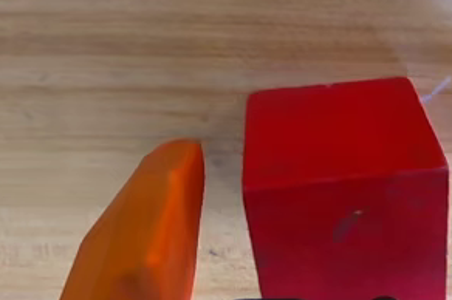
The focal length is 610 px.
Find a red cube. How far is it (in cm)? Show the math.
Position in the image: (344, 161)
Edges: (245, 202), (447, 192)
Size in the image = √((447 - 245)² + (202 - 192)²) = 202 px
Real size ≈ 3.8 cm
Depth = focal length × real size / size in the image = 610 × 3.8 / 202 = 11.5 cm
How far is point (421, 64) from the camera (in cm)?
14.8
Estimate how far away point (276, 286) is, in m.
0.124
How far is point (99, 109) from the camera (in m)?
0.149
